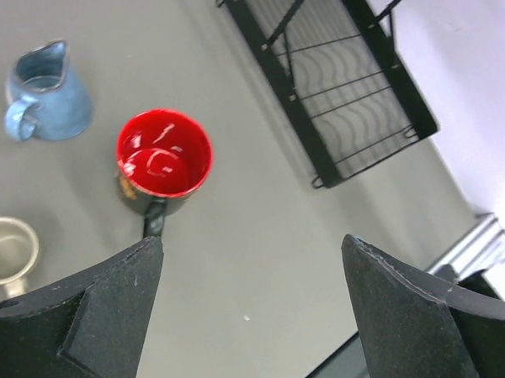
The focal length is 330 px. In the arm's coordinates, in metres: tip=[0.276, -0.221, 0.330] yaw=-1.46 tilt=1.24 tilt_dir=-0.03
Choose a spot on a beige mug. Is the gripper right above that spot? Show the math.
Beige mug: at (6, 240)
Where the gripper would land: (160, 290)
Error right in the image ≈ -0.179 m
Error up in the image ≈ 0.047 m
Image right, in the arm's axes = (cos(yaw), sin(yaw)) = (cos(-1.46), sin(-1.46)) = (0.111, -0.994)
Image up, in the arm's axes = (-sin(yaw), cos(yaw)) = (0.994, 0.111)
Move = error right × image right + error up × image up = -0.179 × (0.111, -0.994) + 0.047 × (0.994, 0.111) = (0.027, 0.183) m
New position = tip + move = (0.276, -0.221) + (0.027, 0.183) = (0.303, -0.038) m
Distance to move = √(0.027² + 0.183²) = 0.185 m
Lined up (within 0.02 m)? 0.185 ≥ 0.02, so no
